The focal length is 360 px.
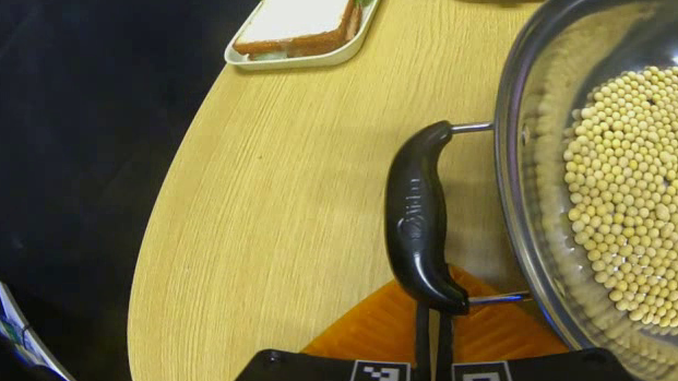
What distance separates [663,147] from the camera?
12.3cm

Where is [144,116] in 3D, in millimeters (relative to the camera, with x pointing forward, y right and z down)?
(502, -328, -112)

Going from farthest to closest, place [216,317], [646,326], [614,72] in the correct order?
[216,317] > [614,72] > [646,326]

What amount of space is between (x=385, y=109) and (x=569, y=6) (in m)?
0.127

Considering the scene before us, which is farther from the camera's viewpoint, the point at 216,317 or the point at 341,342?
the point at 216,317

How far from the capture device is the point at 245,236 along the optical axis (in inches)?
8.22

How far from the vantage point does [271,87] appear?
0.254 meters

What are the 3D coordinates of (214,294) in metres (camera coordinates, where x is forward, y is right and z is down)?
(0.200, -0.080, 0.074)

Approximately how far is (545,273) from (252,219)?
0.546ft

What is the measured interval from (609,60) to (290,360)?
218 mm

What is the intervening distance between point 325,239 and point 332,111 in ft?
0.307

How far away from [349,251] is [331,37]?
155mm

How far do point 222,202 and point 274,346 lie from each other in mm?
107

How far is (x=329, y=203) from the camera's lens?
0.197m

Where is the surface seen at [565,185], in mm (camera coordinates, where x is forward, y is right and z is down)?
(144, 108, 1)

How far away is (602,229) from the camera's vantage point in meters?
0.128

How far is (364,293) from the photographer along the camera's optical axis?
0.169 meters

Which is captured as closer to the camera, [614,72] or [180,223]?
[614,72]

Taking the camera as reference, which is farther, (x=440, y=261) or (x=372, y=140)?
(x=372, y=140)

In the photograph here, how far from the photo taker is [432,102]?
0.646 ft

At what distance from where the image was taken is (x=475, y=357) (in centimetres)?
8.4

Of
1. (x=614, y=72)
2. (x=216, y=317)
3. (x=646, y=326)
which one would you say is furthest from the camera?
(x=216, y=317)

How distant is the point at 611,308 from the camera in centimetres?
11.3
